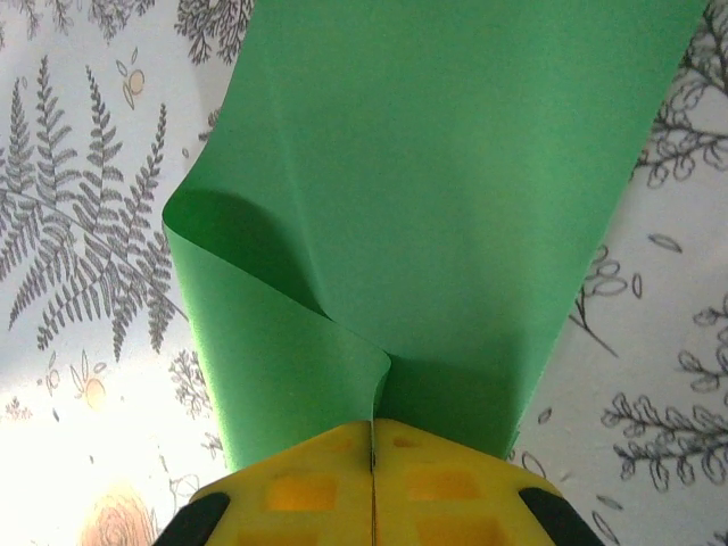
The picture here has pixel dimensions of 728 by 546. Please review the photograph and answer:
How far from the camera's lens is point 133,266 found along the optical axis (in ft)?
0.443

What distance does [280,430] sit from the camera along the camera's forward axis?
0.104 m

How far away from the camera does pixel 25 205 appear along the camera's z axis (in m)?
0.165

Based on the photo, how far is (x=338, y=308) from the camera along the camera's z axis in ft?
0.323

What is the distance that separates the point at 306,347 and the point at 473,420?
0.039 meters

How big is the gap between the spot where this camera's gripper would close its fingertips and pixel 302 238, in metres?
0.048

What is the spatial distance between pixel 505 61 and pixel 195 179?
84 millimetres

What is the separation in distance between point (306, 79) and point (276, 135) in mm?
15

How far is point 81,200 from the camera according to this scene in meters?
0.148

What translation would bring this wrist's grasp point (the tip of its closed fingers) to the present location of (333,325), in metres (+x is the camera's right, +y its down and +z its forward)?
(-0.009, -0.024, 0.005)

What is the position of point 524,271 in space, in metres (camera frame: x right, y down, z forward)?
(0.028, 0.000, 0.080)

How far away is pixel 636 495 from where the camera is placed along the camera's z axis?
7.3 cm

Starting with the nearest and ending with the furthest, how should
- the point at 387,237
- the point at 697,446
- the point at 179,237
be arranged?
the point at 697,446 < the point at 387,237 < the point at 179,237

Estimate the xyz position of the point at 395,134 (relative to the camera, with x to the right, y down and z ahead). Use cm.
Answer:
(0.6, -2.9, 9.2)

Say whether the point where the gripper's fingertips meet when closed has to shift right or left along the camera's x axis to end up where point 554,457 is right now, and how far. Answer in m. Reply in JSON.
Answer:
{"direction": "right", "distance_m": 0.032}

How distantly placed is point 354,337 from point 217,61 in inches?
3.30

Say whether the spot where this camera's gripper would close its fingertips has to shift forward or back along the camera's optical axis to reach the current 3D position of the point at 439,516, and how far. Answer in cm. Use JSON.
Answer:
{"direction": "back", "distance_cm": 3.5}

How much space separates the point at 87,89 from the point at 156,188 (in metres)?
0.052

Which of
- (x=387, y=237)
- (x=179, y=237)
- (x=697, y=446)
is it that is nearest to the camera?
(x=697, y=446)

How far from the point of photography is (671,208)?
71 mm

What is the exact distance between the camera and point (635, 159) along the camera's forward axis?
73mm

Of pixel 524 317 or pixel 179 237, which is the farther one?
pixel 179 237

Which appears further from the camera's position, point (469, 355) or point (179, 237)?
point (179, 237)

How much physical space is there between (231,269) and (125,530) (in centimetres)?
9.2

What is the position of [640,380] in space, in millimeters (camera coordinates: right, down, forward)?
(45, 18, 73)

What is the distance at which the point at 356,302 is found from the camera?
0.096 metres

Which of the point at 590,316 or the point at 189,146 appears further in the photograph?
the point at 189,146
